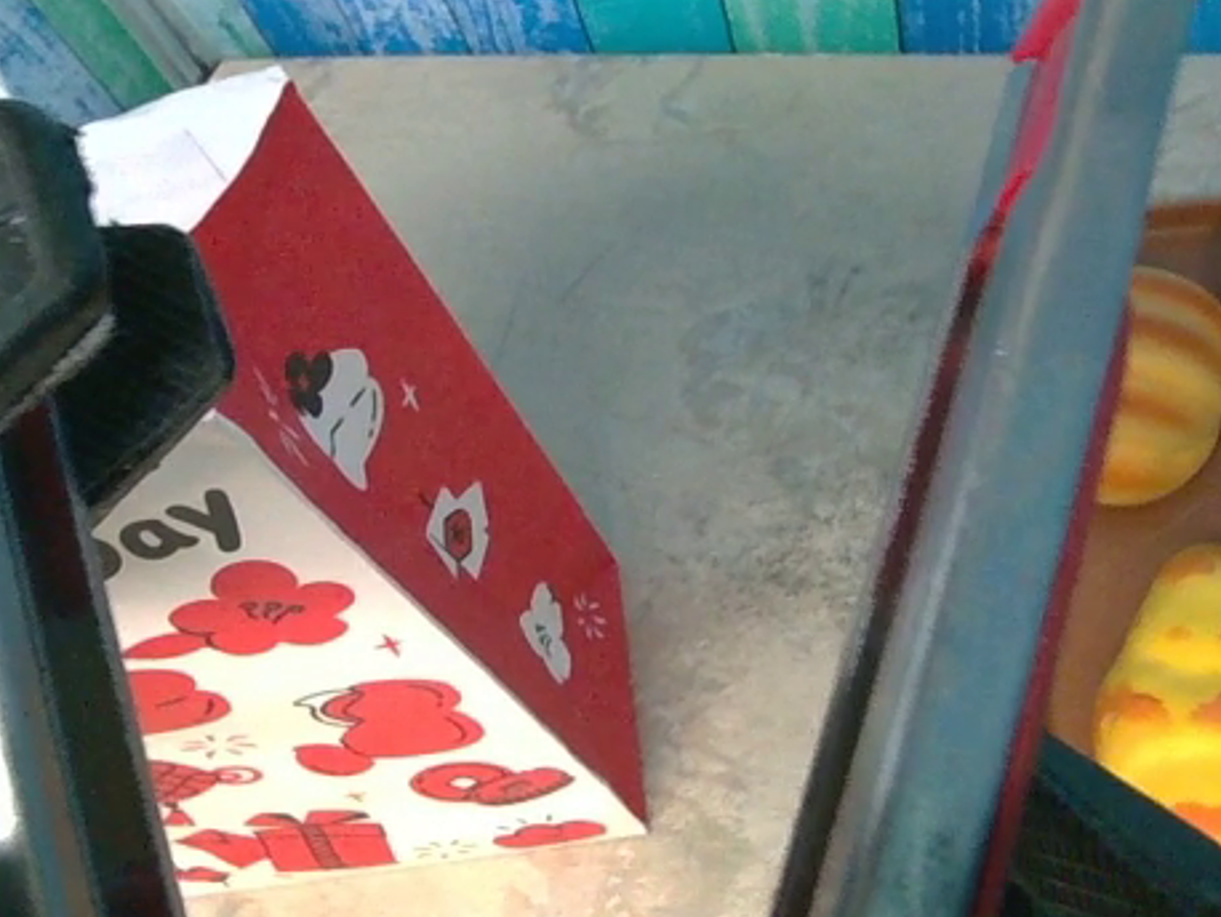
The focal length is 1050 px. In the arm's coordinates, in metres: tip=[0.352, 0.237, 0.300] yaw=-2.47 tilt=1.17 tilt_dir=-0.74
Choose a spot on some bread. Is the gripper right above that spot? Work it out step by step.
Bread: pixel (1177, 393)
Where the gripper would land: below the image
Gap right in the image ≈ 0.139 m
Gap up in the image ≈ 0.176 m
Image right, in the arm's axes = (cos(yaw), sin(yaw)) = (cos(-2.47), sin(-2.47)) = (-0.783, -0.622)
Image up, in the arm's axes = (-sin(yaw), cos(yaw)) = (0.622, -0.783)
Move = gap right × image right + gap up × image up = 0.139 × (-0.783, -0.622) + 0.176 × (0.622, -0.783) = (0.001, -0.224) m
Goal = tip + move = (0.352, 0.237) + (0.001, -0.224) = (0.353, 0.013) m
Length of the move = √(0.001² + (-0.224)²) = 0.224 m
Lined up (within 0.02 m)? 0.224 ≥ 0.02, so no
